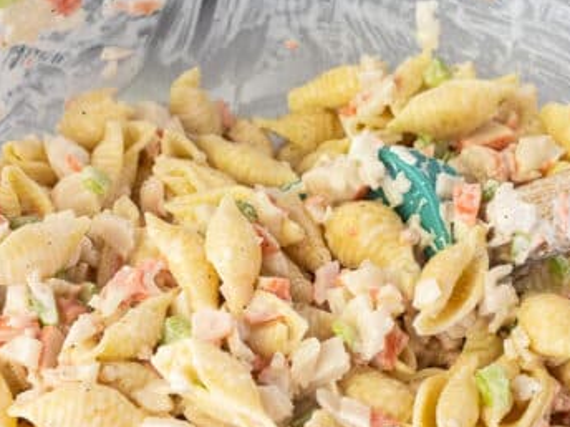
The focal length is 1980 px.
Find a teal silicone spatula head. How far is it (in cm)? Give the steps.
Position in the image: (418, 191)
Edges: (398, 146), (441, 249)
Apparent size = √((441 - 398)² + (249 - 146)²) = 112 px
True size ≈ 2.6 cm
Distance from the camera = focal length × true size / apparent size = 1980 × 2.6 / 112 = 46.0 cm
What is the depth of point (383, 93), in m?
0.486
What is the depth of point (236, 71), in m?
0.523
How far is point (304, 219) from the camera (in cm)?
46.6
